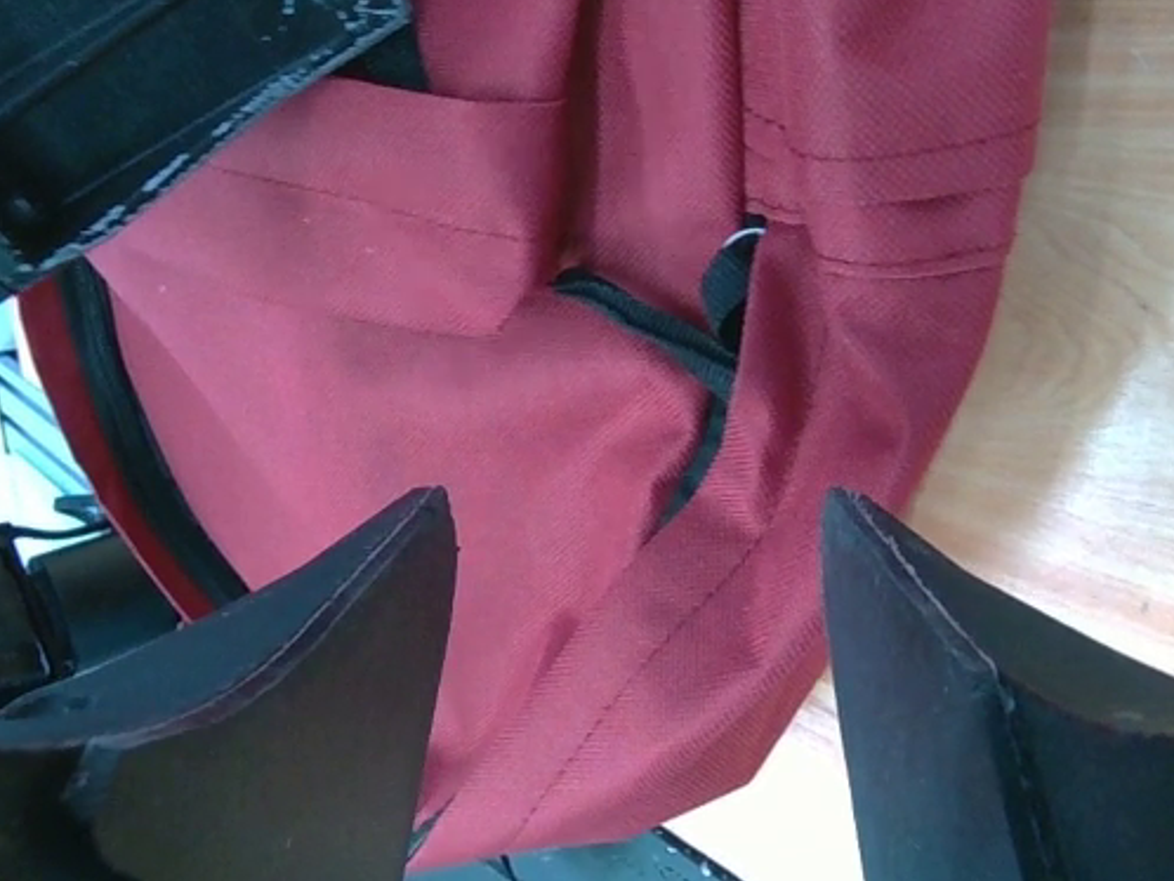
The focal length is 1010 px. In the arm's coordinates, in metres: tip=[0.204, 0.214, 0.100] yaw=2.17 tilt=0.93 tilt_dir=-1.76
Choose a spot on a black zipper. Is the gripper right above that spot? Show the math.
Black zipper: at (86, 335)
Where the gripper would land: (775, 442)
Offset right in the picture ~ -0.288 m
Offset up in the picture ~ -0.020 m (measured in the arm's xy plane; from this camera angle, the point appears above the landing spot)
Picture right, in the arm's axes = (cos(yaw), sin(yaw)) = (cos(2.17), sin(2.17)) = (-0.564, 0.826)
Picture up, in the arm's axes = (-sin(yaw), cos(yaw)) = (-0.826, -0.564)
Move = offset right * picture right + offset up * picture up = -0.288 * (-0.564, 0.826) + (-0.020) * (-0.826, -0.564) = (0.179, -0.227) m
New position = tip + move = (0.204, 0.214) + (0.179, -0.227) = (0.383, -0.013) m
Distance to move = sqrt(0.179**2 + (-0.227)**2) = 0.289 m
Lined up (within 0.02 m)? 0.289 >= 0.02, so no
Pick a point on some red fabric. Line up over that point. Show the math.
Red fabric: at (731, 8)
Where the gripper would land: (775, 442)
Offset right in the picture ~ -0.011 m
Offset up in the picture ~ 0.073 m
Picture right, in the arm's axes = (cos(yaw), sin(yaw)) = (cos(2.17), sin(2.17)) = (-0.564, 0.826)
Picture up, in the arm's axes = (-sin(yaw), cos(yaw)) = (-0.826, -0.564)
Move = offset right * picture right + offset up * picture up = -0.011 * (-0.564, 0.826) + 0.073 * (-0.826, -0.564) = (-0.054, -0.050) m
New position = tip + move = (0.204, 0.214) + (-0.054, -0.050) = (0.150, 0.164) m
Distance to move = sqrt((-0.054)**2 + (-0.050)**2) = 0.074 m
Lined up before the move (within 0.02 m)? 0.074 >= 0.02, so no
